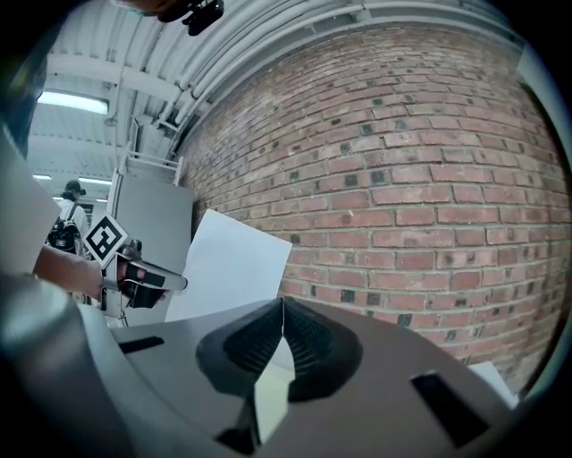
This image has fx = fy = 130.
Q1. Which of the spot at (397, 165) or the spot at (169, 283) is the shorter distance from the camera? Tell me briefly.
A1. The spot at (169, 283), I think.

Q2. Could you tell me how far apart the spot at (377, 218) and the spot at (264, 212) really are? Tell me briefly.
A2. It comes to 41 centimeters.

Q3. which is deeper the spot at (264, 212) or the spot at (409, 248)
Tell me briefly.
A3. The spot at (264, 212) is deeper.

